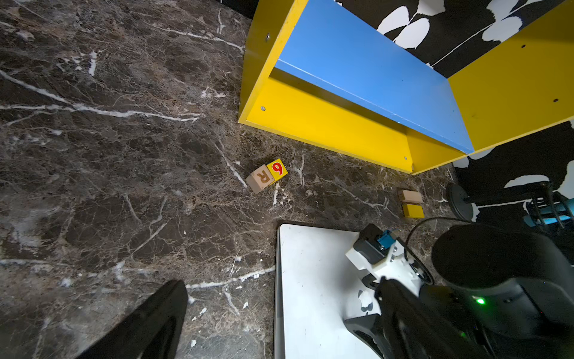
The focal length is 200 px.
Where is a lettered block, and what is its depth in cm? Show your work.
Position in the image: (260, 178)
Endpoints: (250, 186), (270, 172)
Size in the image = sqrt((270 - 250)^2 + (186 - 172)^2) = 24 px
True size ≈ 3.8 cm
Depth = focal length * true size / size in the image = 200 * 3.8 / 24 = 31.7 cm
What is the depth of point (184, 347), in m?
0.231
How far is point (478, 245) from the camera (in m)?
0.143
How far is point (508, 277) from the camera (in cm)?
12.8
